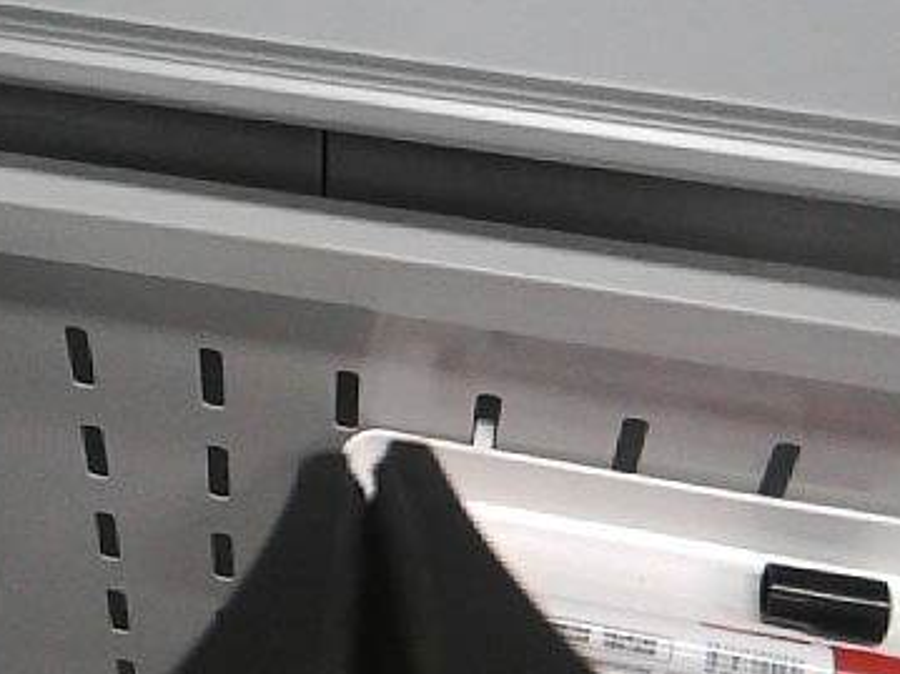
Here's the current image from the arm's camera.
Suppose the right side of the image were blacked out. Would the loose black cap near 823,600 be hidden?

Yes

Where would you grab the loose black cap near 823,600, its left or right side, to pull it in toward the middle of the image?

Left

